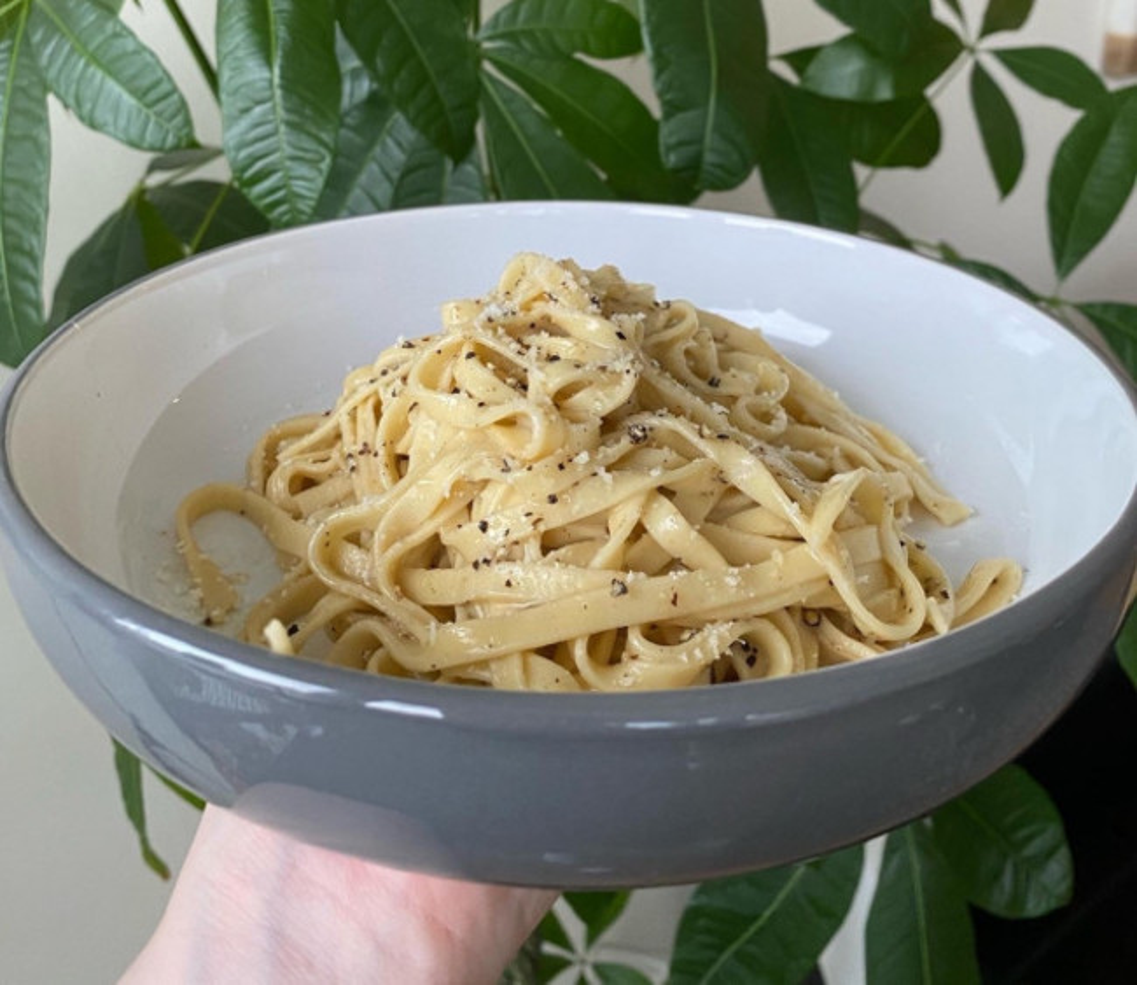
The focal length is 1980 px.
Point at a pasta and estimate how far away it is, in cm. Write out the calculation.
Location: (590, 506)
Endpoints: (191, 499), (1017, 569)
Size in the image = sqrt((1017 - 191)**2 + (569 - 499)**2) = 829 px
Actual size ~ 18.9 cm
Depth = focal length * actual size / size in the image = 1980 * 18.9 / 829 = 45.1 cm
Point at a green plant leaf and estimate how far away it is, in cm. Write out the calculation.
Location: (597, 121)
Endpoints: (495, 48), (690, 200)
Size in the image = sqrt((690 - 495)**2 + (200 - 48)**2) = 247 px
Actual size ~ 6.8 cm
Depth = focal length * actual size / size in the image = 1980 * 6.8 / 247 = 54.5 cm
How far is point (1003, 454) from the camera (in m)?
0.468
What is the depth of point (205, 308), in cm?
48.4
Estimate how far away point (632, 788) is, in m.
0.340
